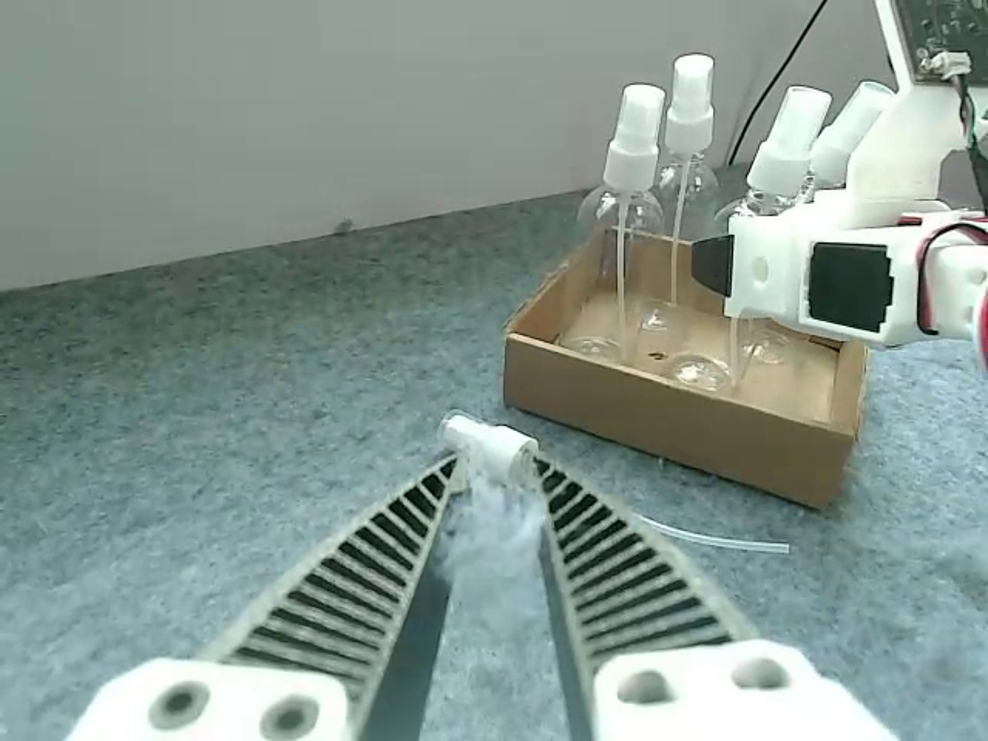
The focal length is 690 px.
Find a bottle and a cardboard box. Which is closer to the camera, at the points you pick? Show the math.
Bottle: at (619, 215), depth ≈ 32.4 cm
Cardboard box: at (777, 433), depth ≈ 28.6 cm
Compare the depths: 28.6 < 32.4
Answer: cardboard box
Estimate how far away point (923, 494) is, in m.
0.313
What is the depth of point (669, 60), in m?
0.569
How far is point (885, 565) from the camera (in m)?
0.276
